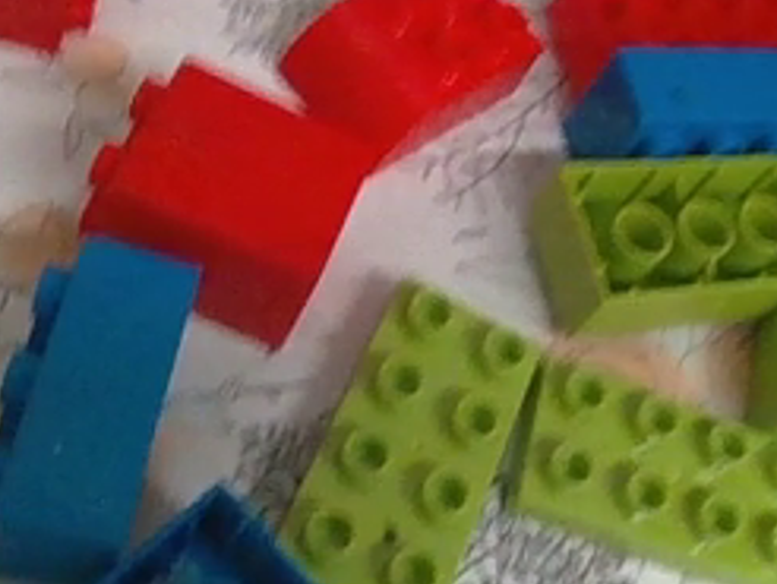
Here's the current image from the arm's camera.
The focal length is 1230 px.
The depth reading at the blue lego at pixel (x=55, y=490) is eighteen centimetres.
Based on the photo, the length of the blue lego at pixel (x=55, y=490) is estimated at five centimetres.
